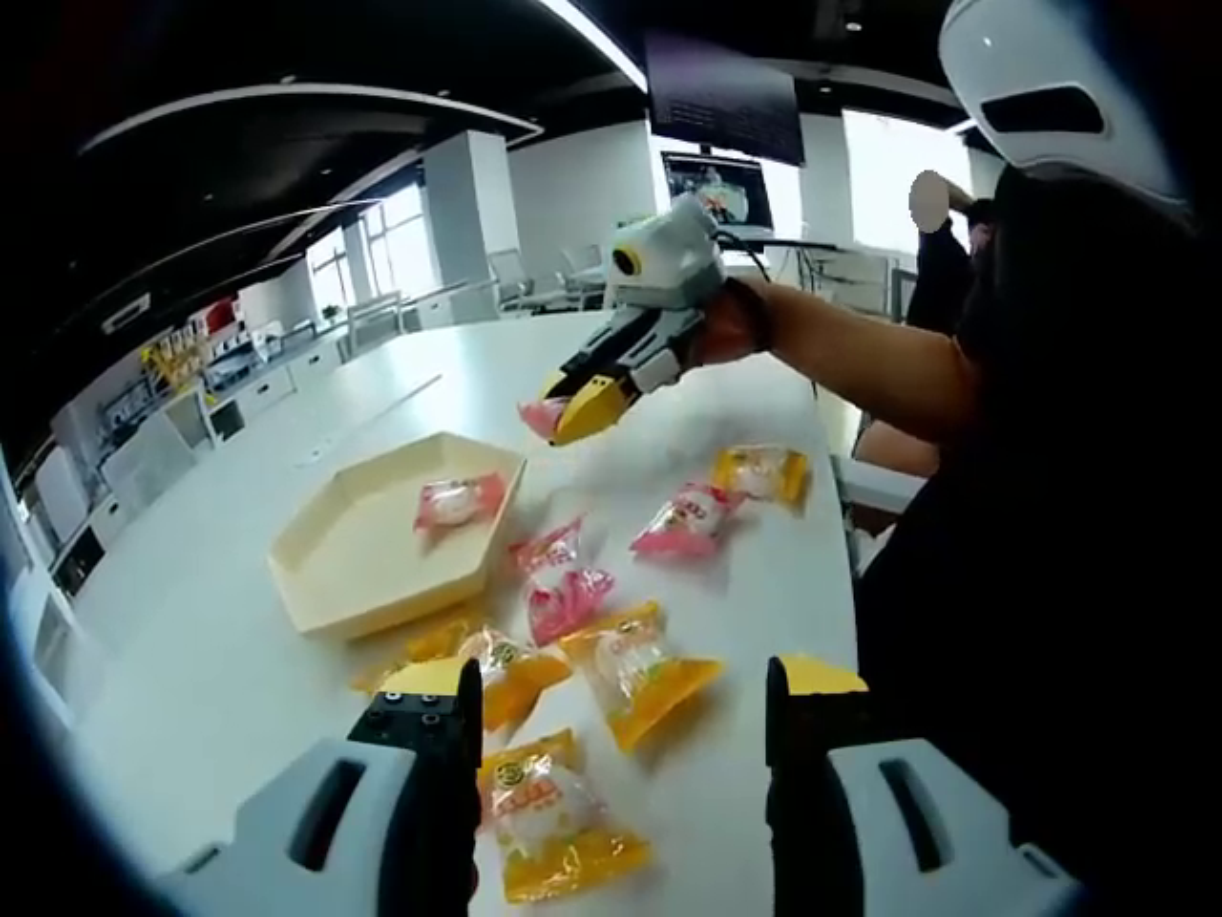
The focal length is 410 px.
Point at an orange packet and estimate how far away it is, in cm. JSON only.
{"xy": [766, 472], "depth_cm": 25.4}
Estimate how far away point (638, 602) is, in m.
0.202
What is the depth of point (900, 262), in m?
3.122
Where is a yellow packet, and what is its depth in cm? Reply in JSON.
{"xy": [631, 667], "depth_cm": 14.9}
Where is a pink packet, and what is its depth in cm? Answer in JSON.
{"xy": [684, 530], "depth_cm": 21.8}
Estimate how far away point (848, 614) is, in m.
0.174
